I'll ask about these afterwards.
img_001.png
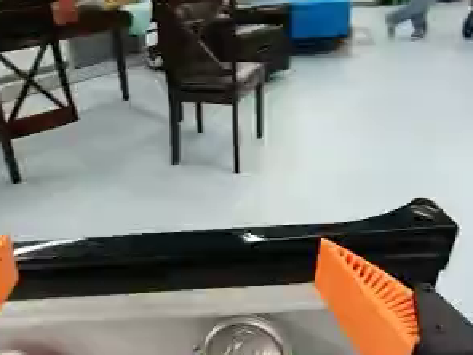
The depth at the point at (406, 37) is 4.6 metres.
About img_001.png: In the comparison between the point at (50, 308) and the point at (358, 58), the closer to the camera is the point at (50, 308).
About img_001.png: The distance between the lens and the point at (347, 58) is 3.9 metres.
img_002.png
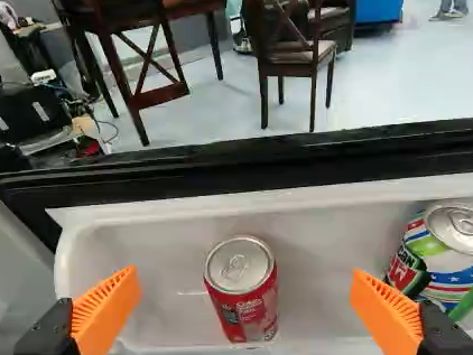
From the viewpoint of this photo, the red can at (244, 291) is 0.2 metres away.
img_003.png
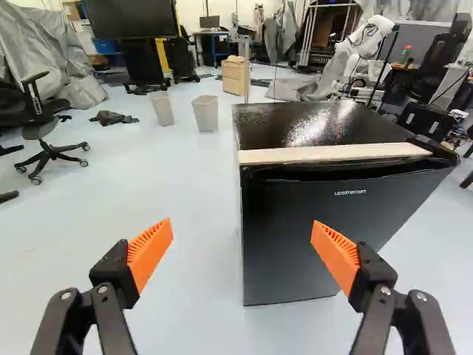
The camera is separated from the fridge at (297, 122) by 0.5 metres.
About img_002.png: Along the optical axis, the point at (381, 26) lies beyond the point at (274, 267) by 3.8 metres.
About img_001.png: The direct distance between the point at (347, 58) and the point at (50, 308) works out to 4.0 metres.
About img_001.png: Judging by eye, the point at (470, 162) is 2.0 metres from the camera.
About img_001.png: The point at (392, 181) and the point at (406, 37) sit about 3.4 metres from each other.
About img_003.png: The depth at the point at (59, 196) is 1.4 metres.
